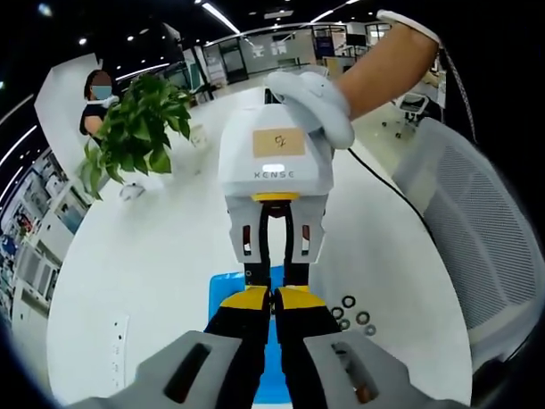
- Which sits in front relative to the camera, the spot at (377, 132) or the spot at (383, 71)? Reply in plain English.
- The spot at (383, 71).
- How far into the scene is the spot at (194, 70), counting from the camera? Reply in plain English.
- I'd estimate 1.171 metres.
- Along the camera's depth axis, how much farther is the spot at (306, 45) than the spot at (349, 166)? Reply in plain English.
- Something like 3.580 metres.
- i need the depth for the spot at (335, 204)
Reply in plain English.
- Looks like 0.337 metres.
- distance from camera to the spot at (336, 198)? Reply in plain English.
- It's about 0.347 metres away.
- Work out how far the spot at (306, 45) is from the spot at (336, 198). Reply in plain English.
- It comes to 5.972 metres.
